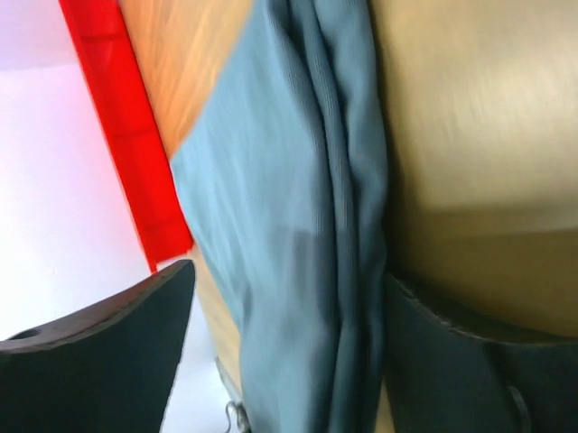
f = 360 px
Give me the difference in range between point (247, 115) and point (474, 227), the first being farther. Use cm. Reply in plain English. Answer: About 7.9 cm.
How far is point (410, 335) located from point (40, 172), in cm? Reply in plain English. Answer: Roughly 83.7 cm in a straight line.
Taking depth into account, what's the distance between point (447, 84) and point (247, 115), in cm? Reply in plain English. Answer: Estimated: 10.7 cm.
Between point (447, 84) and point (40, 172), what's closest to the camera? Reply in plain English. Answer: Point (447, 84) is nearer the lens.
What's the camera depth reading for point (410, 335), in cm? Reply in plain English. Answer: Its depth is about 9.5 cm.
